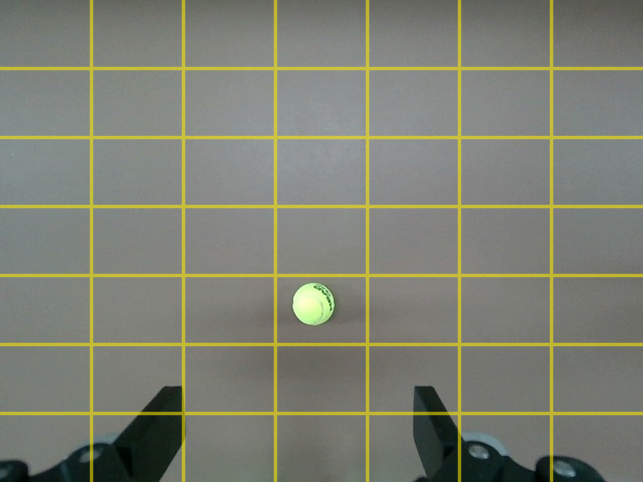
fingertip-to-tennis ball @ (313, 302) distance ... 0.438 m
